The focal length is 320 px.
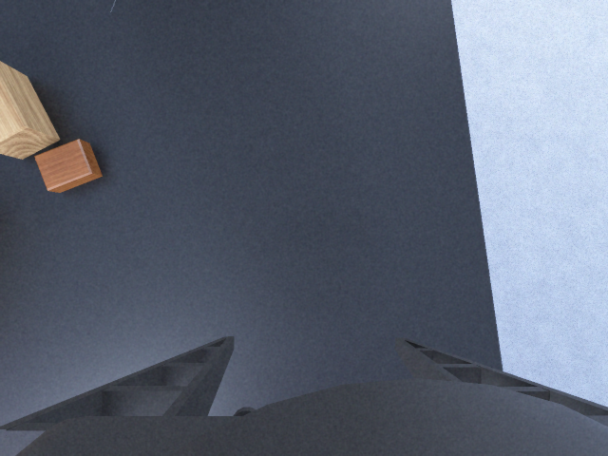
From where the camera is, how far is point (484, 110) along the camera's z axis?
1098mm

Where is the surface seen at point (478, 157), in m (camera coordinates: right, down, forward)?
(0.588, -0.239, 1.096)

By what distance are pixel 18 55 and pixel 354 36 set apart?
25.5 cm

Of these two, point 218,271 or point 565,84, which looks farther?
point 565,84

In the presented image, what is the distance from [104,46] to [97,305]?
0.196 m

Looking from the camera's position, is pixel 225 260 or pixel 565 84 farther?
pixel 565 84

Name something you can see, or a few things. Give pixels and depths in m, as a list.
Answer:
- block (67,165): 0.231 m

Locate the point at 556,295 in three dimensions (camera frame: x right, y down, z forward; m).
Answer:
(0.847, 0.228, 1.091)

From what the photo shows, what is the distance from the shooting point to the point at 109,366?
24.3cm

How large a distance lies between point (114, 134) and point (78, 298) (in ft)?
0.415

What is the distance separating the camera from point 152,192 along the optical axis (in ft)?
0.805

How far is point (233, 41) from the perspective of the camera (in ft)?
0.811

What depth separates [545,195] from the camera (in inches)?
43.13

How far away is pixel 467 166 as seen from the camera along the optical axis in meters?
0.247

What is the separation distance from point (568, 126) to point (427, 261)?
1.227m

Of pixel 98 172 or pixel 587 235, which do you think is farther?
pixel 587 235

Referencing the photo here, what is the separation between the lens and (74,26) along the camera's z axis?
0.809 feet

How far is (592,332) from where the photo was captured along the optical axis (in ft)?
3.577
